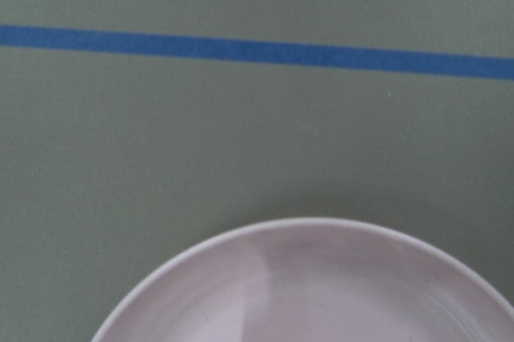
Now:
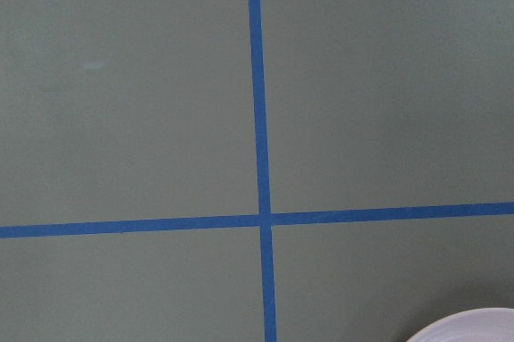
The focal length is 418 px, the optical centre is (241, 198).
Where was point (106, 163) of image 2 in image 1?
out of view
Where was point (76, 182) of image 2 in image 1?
out of view
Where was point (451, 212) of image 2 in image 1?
[306, 58]
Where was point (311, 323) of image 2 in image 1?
[28, 227]
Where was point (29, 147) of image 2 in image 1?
out of view
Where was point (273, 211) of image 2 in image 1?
out of view
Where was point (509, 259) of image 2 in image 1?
[400, 155]
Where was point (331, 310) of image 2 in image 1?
[67, 209]
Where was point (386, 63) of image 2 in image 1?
out of view
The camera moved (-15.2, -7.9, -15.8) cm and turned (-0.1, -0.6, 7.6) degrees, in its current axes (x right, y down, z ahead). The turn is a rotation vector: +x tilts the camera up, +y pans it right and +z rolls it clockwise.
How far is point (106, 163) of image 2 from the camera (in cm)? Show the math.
In image 1: out of view, so can't triangulate
Estimated depth: about 36.0 cm
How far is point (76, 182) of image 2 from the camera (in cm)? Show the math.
In image 1: out of view, so can't triangulate
Estimated depth: about 36.1 cm
